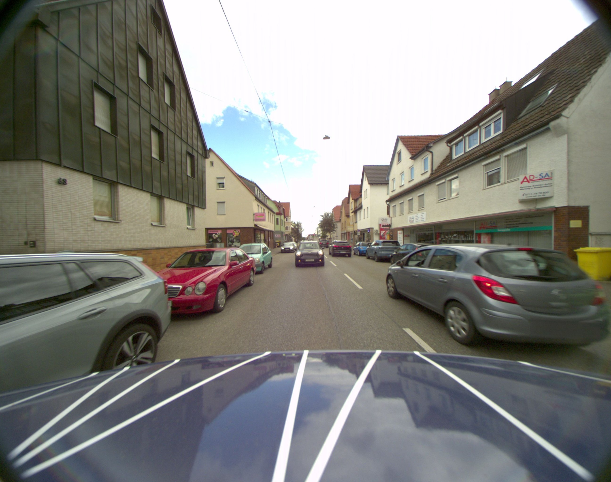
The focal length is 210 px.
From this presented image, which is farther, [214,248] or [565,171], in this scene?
[214,248]

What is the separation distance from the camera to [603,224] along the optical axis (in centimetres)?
766

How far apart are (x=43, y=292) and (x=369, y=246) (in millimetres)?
17720

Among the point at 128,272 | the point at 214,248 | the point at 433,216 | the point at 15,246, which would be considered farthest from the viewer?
the point at 433,216

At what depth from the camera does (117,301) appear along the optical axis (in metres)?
2.35

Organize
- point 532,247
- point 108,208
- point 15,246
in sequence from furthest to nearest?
1. point 532,247
2. point 108,208
3. point 15,246

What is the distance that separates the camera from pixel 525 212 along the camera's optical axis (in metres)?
8.46

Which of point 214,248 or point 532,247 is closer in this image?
point 532,247

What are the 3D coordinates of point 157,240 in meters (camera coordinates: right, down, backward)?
(-6.33, -0.11, -9.12)

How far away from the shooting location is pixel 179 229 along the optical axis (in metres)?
10.6

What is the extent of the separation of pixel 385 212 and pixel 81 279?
1301 inches

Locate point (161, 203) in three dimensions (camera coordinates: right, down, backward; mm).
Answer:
(-6448, -1755, -9506)

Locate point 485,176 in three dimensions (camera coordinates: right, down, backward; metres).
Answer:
(9.43, -3.53, -11.31)

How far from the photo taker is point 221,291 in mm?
5033

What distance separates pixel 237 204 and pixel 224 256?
66.2 feet

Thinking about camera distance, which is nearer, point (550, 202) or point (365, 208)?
point (550, 202)

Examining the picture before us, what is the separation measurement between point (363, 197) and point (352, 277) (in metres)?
28.8

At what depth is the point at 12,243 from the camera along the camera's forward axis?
16.9 feet

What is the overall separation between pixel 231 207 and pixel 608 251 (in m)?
26.0

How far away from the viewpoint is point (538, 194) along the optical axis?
8402 millimetres

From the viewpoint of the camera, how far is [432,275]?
4054 mm

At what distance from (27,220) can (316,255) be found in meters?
11.1

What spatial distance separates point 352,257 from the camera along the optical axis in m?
19.4
